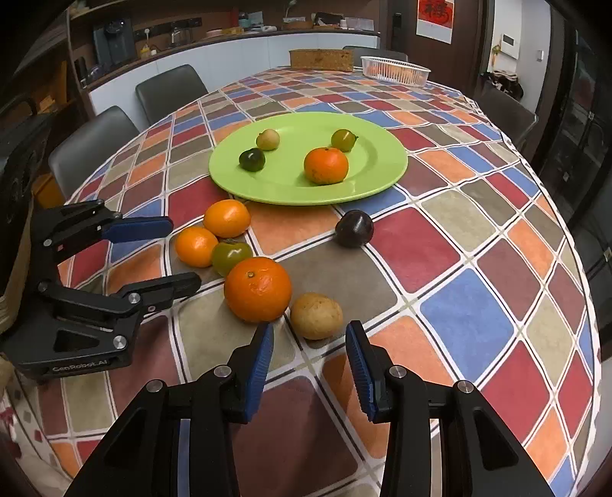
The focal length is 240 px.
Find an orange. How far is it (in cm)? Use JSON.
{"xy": [258, 285], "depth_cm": 12.1}
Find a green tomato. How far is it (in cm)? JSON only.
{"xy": [228, 252], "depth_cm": 14.7}
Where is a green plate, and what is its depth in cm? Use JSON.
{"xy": [377, 159], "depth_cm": 22.9}
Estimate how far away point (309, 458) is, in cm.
9.5
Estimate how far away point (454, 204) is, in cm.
20.6
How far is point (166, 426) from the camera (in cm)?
5.0
